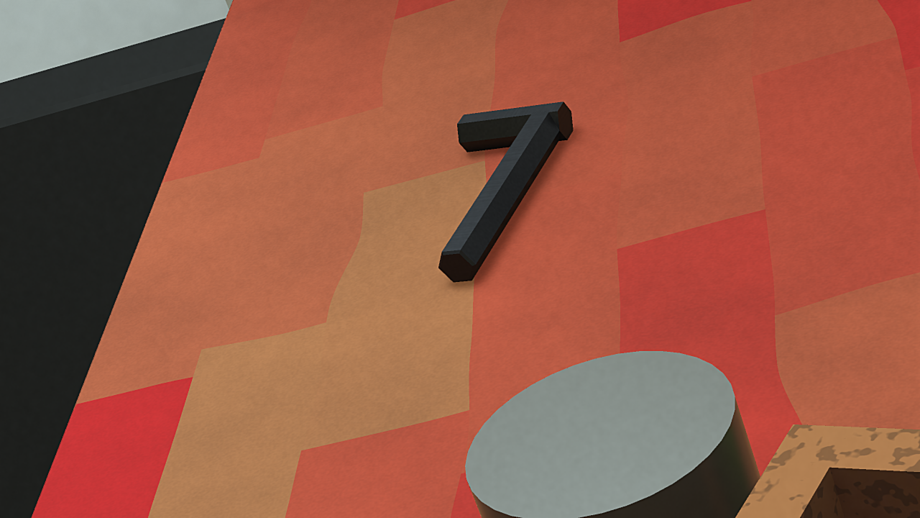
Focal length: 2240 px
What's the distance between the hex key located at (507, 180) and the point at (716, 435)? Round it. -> Estimated: 24 cm.
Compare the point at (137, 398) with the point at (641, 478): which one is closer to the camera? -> The point at (641, 478) is closer to the camera.
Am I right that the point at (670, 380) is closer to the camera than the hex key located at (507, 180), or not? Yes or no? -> yes
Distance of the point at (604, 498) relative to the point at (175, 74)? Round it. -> I get 125 cm.
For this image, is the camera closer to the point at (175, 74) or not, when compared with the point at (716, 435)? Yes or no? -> no
